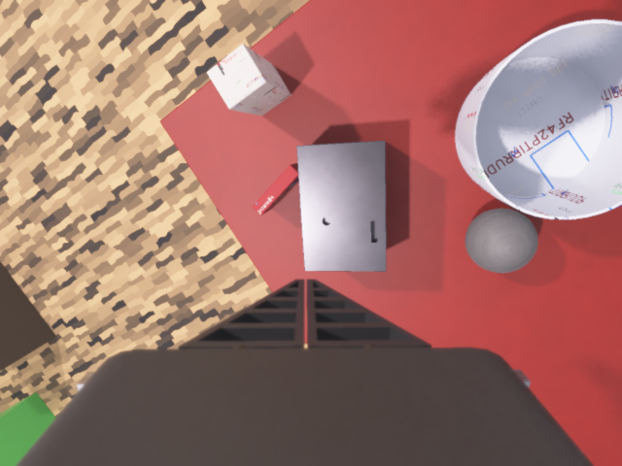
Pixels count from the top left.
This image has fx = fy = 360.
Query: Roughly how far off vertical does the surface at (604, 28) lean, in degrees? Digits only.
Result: 0
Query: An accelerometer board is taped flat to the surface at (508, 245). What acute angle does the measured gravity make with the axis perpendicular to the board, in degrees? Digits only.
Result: 9
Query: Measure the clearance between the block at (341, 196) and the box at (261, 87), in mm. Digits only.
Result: 58
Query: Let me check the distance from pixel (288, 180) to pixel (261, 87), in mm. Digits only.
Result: 99
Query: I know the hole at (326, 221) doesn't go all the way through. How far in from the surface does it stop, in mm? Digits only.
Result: 7
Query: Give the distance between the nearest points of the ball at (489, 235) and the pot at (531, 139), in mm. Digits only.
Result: 7
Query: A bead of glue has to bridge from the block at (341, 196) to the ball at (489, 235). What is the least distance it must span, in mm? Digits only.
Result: 83
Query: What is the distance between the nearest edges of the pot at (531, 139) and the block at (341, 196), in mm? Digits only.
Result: 71
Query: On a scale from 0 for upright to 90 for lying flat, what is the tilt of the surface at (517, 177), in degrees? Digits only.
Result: 90
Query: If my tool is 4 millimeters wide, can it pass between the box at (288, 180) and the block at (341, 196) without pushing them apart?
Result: Yes
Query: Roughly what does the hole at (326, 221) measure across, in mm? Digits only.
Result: 9
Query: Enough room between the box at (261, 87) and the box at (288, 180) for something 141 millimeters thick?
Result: No
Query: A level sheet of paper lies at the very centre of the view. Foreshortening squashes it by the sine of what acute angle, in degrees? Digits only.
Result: 72
